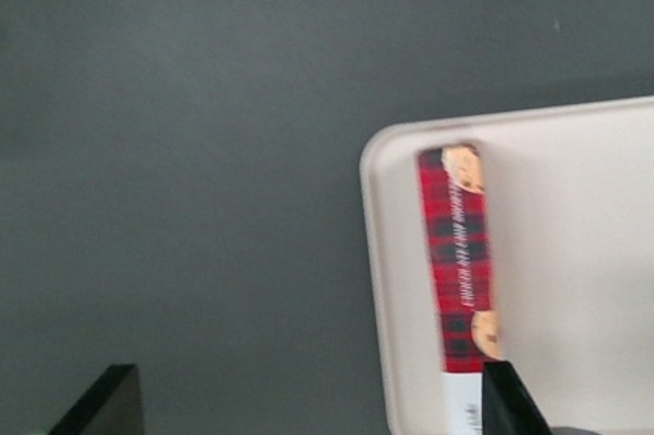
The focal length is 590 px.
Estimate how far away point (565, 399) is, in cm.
43.0
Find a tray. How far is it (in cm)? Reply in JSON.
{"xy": [648, 260], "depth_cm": 41.0}
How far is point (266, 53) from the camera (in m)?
0.44
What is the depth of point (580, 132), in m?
0.41
